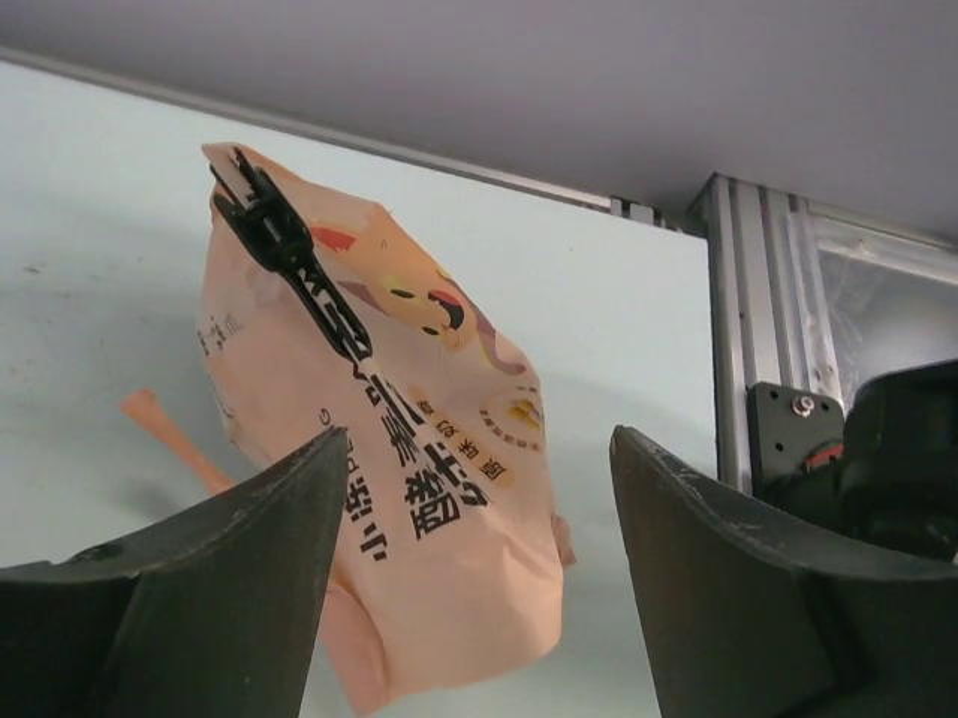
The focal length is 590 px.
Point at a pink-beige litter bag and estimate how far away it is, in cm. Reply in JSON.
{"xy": [443, 594], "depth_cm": 21.1}
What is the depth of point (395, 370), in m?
0.235
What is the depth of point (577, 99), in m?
0.479
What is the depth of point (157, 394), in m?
0.346
